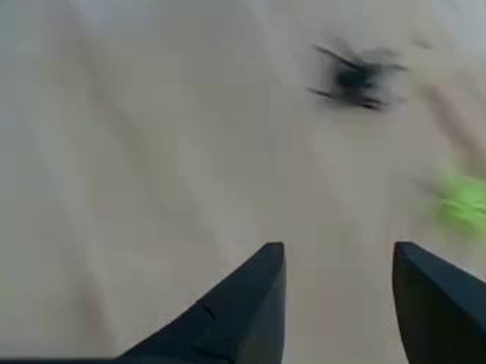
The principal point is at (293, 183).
Question: How far is the black spider from the closed-fingertip point along each camera axis (x right, y down, z forward)? Report x, y, z in cm, measured from the fingertips.
Answer: (1.0, -5.9, 6.9)

